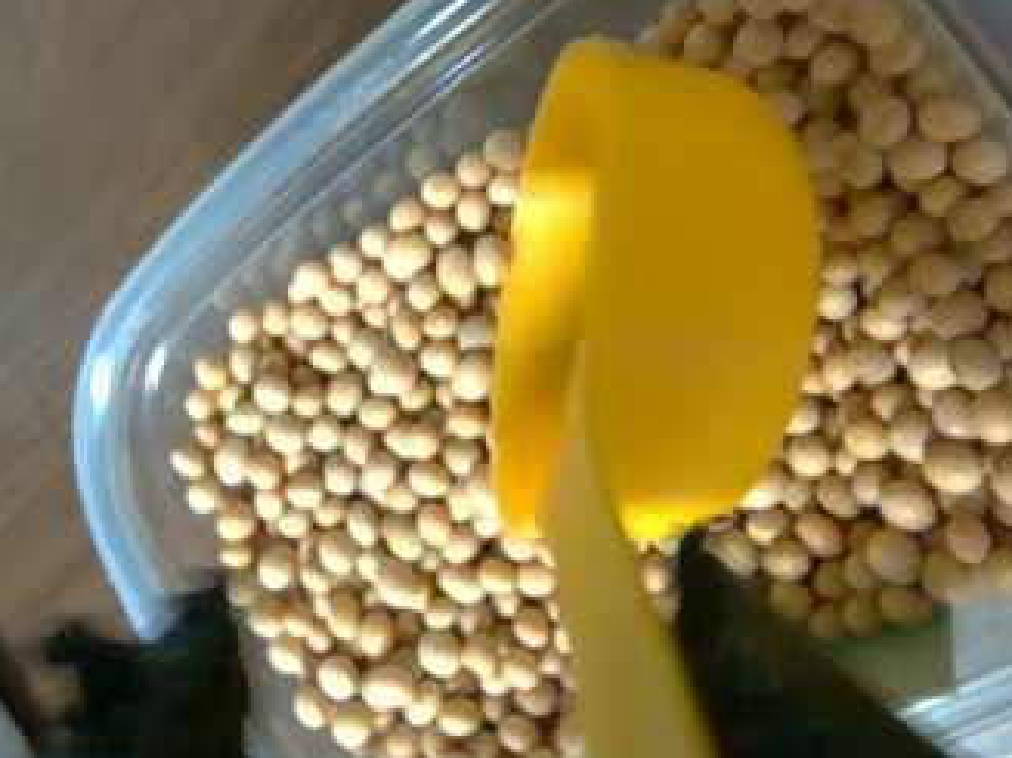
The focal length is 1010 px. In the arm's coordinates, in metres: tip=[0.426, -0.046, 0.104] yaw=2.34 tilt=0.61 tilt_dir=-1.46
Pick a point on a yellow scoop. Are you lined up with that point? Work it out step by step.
Yellow scoop: pixel (666, 239)
Where the gripper would land if it went straight down: (716, 442)
Gap right in the picture ≈ 0.014 m, ignoring height (the point only appears left of the landing spot because of the viewpoint)
Gap up in the picture ≈ 0.041 m
Picture right, in the arm's axes = (cos(yaw), sin(yaw)) = (cos(2.34), sin(2.34)) = (-0.696, 0.718)
Picture up, in the arm's axes = (-sin(yaw), cos(yaw)) = (-0.718, -0.696)
Move = gap right × picture right + gap up × picture up = 0.014 × (-0.696, 0.718) + 0.041 × (-0.718, -0.696) = (-0.039, -0.018) m
Goal = tip + move = (0.426, -0.046) + (-0.039, -0.018) = (0.387, -0.064) m
Length of the move = √((-0.039)² + (-0.018)²) = 0.043 m
Lined up (within 0.02 m)? 0.043 ≥ 0.02, so no
